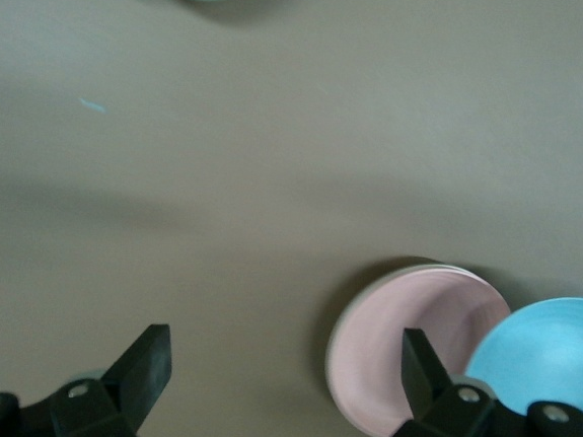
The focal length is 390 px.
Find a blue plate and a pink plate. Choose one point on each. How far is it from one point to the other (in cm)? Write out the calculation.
Blue plate: at (562, 350), depth: about 41.4 cm
Pink plate: at (446, 301), depth: about 40.2 cm
Gap across the image: about 14.0 cm
Depth gap = 41.4 - 40.2 = 1.2 cm
Distance = sqrt(gap across the image^2 + depth gap^2) = sqrt(14.0^2 + 1.2^2) = 14.1 cm
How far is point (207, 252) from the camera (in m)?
0.371
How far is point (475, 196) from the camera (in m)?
0.404
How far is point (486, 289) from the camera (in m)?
0.394
